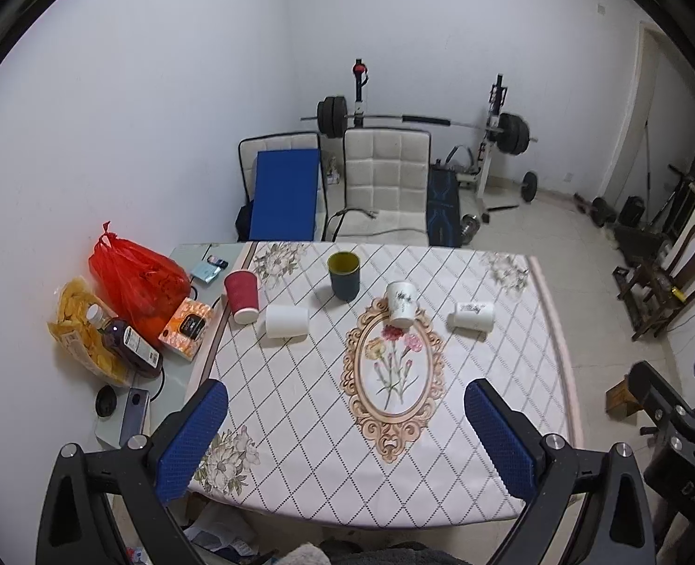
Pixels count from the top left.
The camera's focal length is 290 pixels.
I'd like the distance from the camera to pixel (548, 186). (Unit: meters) Close to 2.323 meters.
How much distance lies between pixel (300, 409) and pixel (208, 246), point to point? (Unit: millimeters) Approximately 656 millimeters.
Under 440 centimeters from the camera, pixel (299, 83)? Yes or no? yes
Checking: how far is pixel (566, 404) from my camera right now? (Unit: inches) Maybe 19.4 inches.
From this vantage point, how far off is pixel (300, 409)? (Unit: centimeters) Roughly 55.0 centimeters.
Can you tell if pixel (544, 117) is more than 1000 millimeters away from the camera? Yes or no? yes
